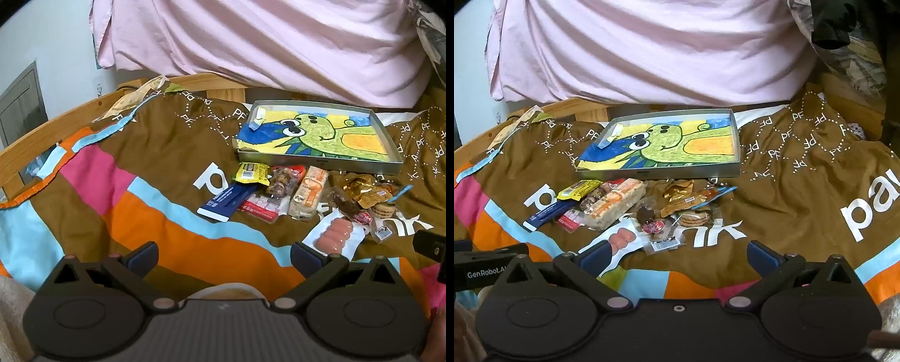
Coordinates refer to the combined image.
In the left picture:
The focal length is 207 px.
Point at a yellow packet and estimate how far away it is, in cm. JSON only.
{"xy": [252, 172], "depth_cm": 33.5}
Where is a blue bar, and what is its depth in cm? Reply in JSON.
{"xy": [226, 202], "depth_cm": 28.6}
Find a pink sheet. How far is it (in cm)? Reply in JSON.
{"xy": [251, 41], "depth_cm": 46.1}
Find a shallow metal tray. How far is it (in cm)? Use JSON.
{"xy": [392, 144], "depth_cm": 34.0}
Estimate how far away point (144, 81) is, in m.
0.572
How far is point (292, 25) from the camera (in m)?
0.430
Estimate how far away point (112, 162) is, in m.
0.277
